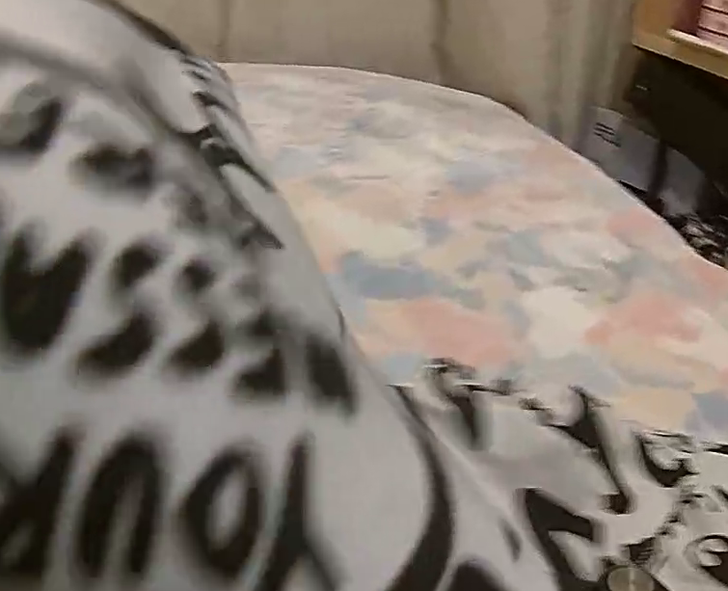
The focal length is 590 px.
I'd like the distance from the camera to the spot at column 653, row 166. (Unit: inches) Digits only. 50.7
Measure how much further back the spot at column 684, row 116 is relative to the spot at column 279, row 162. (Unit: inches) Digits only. 12.3
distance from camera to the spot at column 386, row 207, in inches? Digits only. 30.3
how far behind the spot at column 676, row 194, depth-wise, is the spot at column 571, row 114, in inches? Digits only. 14.2
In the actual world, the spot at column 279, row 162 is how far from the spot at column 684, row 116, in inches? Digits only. 36.9
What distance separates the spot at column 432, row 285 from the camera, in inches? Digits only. 24.1
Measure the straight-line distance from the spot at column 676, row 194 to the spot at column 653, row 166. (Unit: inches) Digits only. 4.1
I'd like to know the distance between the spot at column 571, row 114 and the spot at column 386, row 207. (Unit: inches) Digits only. 42.3
